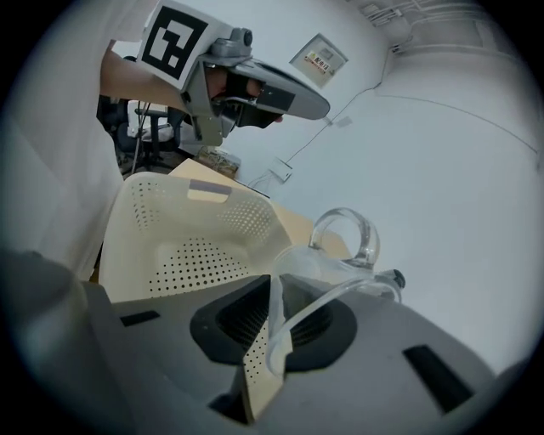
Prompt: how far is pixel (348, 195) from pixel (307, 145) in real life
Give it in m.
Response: approx. 0.93 m

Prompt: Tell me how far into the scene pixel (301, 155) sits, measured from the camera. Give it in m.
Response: approx. 1.55 m

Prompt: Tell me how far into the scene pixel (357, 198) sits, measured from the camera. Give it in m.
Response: approx. 0.82 m

